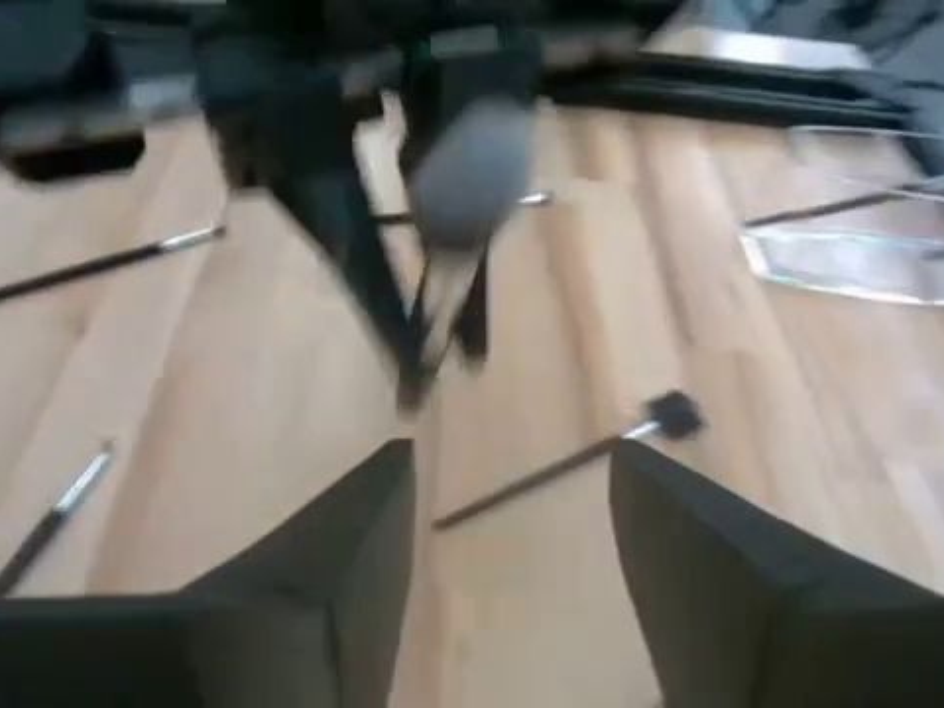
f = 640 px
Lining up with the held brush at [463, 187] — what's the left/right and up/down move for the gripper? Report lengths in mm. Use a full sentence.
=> Move 9 millimeters to the left and 40 millimeters up to align with the held brush at [463, 187].
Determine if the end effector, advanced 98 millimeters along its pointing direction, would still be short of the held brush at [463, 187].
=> No.
